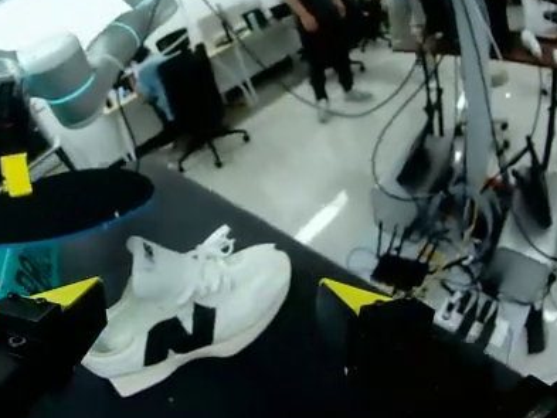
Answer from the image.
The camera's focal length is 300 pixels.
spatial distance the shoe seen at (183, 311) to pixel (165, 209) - 380 millimetres
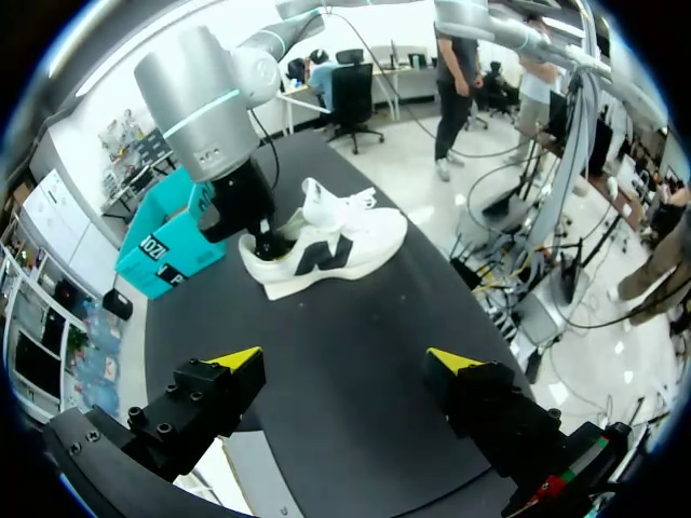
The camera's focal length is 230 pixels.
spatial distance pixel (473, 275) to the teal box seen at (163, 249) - 1223 millimetres
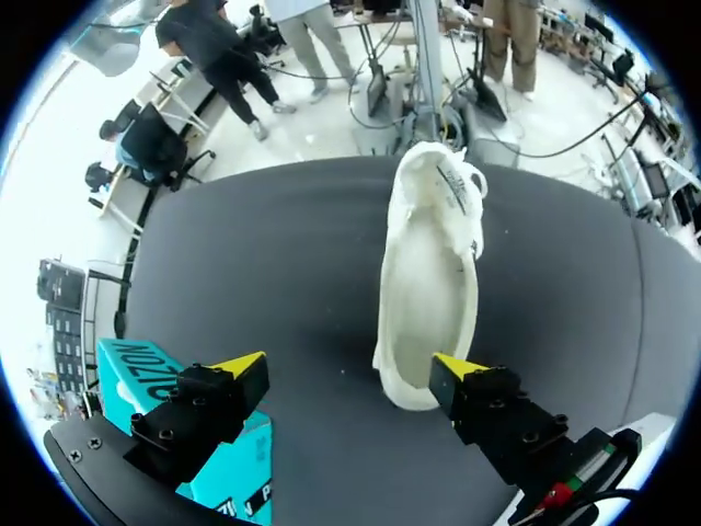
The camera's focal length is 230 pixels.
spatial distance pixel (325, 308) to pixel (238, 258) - 176 millimetres
